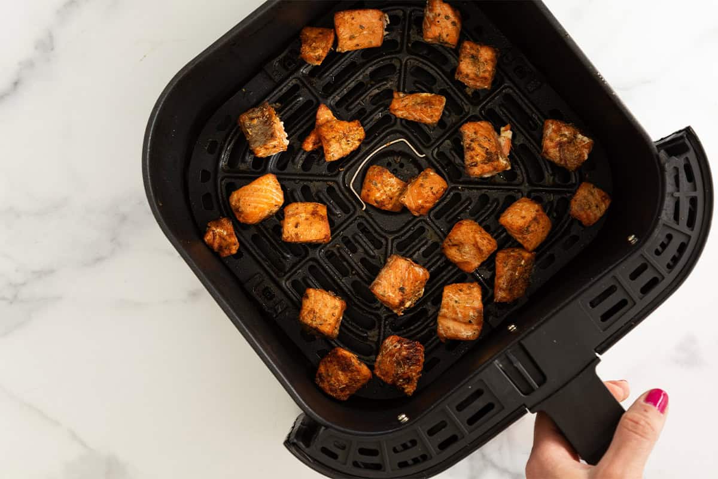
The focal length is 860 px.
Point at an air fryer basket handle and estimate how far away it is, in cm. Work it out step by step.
Pixel: (584, 414)
Opposite edges: (574, 378), (599, 460)
Size in the image = √((599 − 574)² + (460 − 378)²) = 86 px
Real size ≈ 4.7 cm
Depth = focal length × real size ÷ size in the image = 860 × 4.7 ÷ 86 = 47.0 cm
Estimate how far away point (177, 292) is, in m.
0.575
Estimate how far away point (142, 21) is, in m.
0.567
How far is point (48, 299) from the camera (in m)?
0.579
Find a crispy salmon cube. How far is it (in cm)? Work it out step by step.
Pixel: (399, 284)
Opposite edges: (383, 305), (416, 263)
Size in the image = √((416 − 383)² + (305 − 263)²) = 53 px
Real size ≈ 3.2 cm
Depth = focal length × real size ÷ size in the image = 860 × 3.2 ÷ 53 = 51.9 cm
